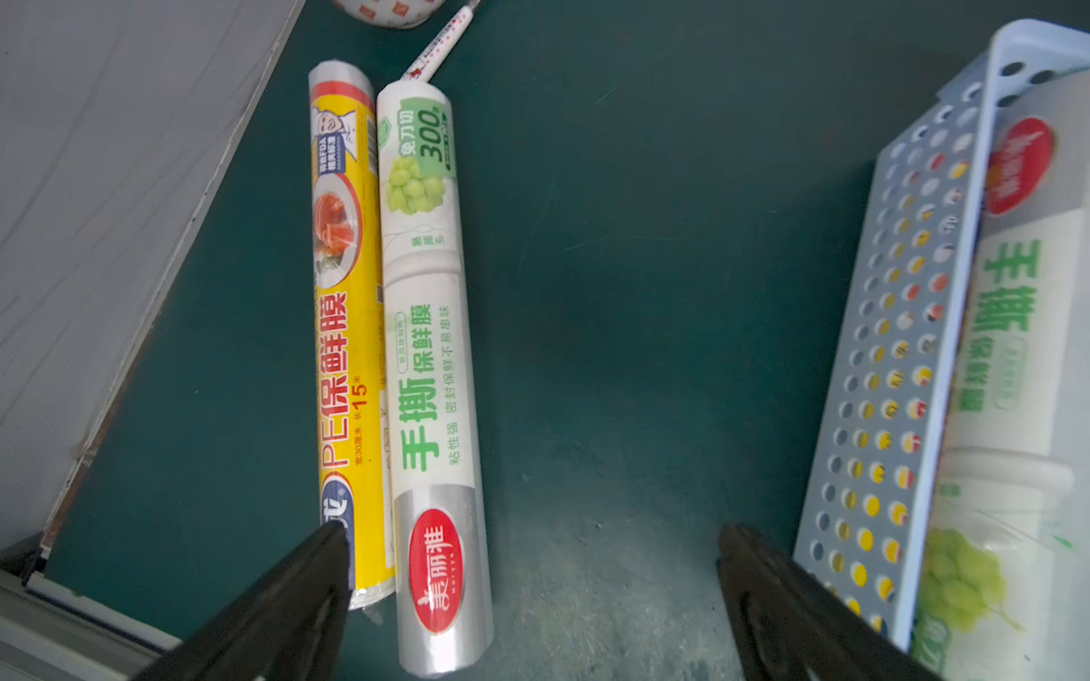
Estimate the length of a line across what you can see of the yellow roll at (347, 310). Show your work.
Actual size ≈ 30.2 cm
Edges: (338, 61), (359, 608)
Apparent size = √((359 − 338)² + (608 − 61)²) = 547 px
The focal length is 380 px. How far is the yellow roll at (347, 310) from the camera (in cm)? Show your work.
Distance = focal length × actual size / apparent size = 380 × 30.2 / 547 = 21.0 cm
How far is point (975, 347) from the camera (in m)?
0.178
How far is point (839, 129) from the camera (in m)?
0.268
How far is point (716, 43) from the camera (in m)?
0.283
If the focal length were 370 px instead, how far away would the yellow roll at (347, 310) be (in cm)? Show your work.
Distance = focal length × actual size / apparent size = 370 × 30.2 / 547 = 20.4 cm
